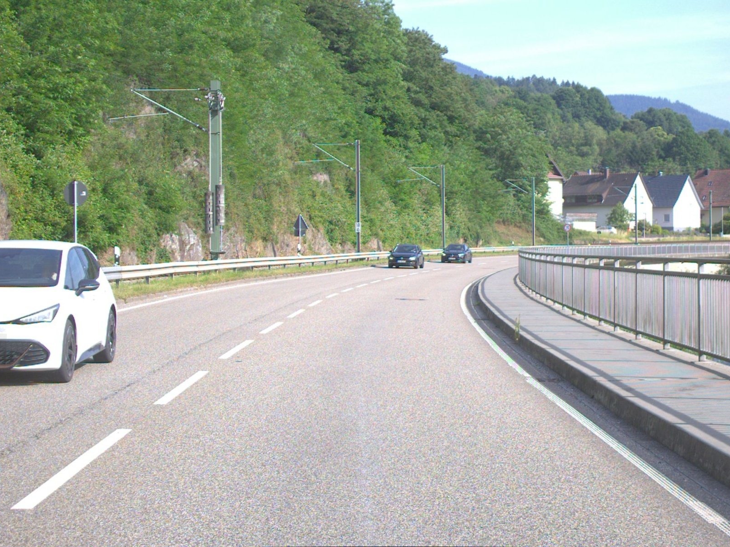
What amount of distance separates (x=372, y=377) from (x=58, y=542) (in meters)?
10.3

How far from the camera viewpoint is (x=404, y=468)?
10733 mm

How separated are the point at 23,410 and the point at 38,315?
11.1 ft

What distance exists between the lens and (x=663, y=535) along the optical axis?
8461mm

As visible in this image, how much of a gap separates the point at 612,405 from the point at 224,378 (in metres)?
4.60

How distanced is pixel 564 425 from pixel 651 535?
5.00 metres

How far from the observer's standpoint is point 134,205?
71.1 m

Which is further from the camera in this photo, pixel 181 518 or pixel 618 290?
pixel 618 290

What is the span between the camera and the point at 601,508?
29.9 feet

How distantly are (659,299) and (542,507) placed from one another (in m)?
13.0

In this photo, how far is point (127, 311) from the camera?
19.8 m

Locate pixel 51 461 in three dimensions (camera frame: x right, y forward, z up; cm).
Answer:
(-216, 1079, -129)

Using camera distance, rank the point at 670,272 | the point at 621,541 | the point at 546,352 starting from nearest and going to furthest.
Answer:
1. the point at 621,541
2. the point at 670,272
3. the point at 546,352

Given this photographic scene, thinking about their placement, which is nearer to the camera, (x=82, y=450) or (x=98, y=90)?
(x=82, y=450)

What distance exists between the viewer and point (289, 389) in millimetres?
16605

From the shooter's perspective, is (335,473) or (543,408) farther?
(543,408)

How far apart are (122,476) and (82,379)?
7073mm

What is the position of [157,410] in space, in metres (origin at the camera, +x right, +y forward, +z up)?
(-1.89, 14.22, -1.24)

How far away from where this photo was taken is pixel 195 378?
17530 mm

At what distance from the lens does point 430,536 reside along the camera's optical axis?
27.1 ft

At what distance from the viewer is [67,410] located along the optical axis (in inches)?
556

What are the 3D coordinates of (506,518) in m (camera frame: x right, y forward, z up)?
(0.80, 8.83, -1.38)

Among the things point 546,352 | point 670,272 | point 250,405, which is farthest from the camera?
point 546,352
